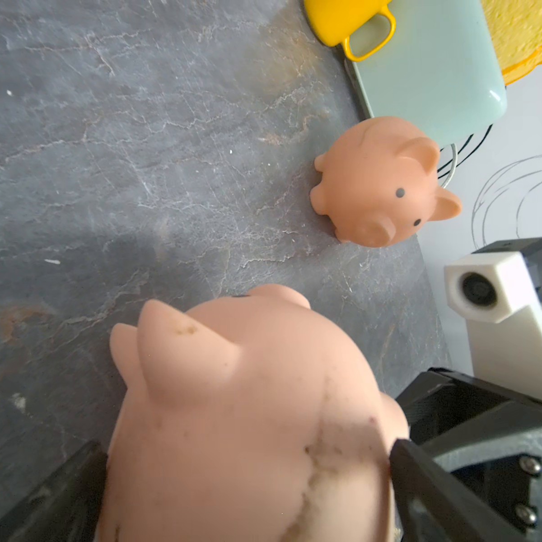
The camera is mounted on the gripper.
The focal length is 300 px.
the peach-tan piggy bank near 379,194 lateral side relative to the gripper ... right
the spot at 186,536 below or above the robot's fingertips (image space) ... below
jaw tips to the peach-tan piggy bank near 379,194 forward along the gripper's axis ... 191mm
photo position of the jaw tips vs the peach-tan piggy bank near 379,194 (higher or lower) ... lower
